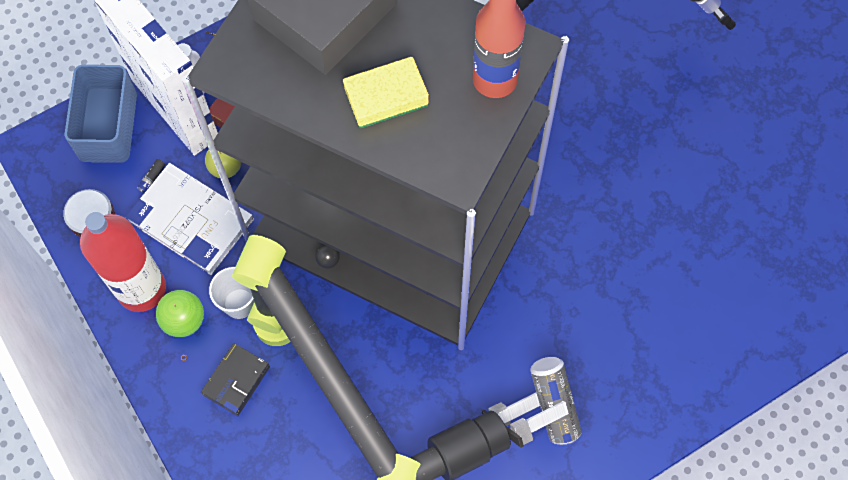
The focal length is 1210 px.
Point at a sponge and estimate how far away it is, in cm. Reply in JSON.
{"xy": [386, 92], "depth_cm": 155.9}
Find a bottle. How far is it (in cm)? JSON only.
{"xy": [122, 261], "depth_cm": 190.6}
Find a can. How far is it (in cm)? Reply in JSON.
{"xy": [85, 206], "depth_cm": 215.2}
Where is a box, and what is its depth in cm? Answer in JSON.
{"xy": [156, 68], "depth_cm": 197.1}
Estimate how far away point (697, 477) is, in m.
2.661
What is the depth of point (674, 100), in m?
2.260
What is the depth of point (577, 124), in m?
2.244
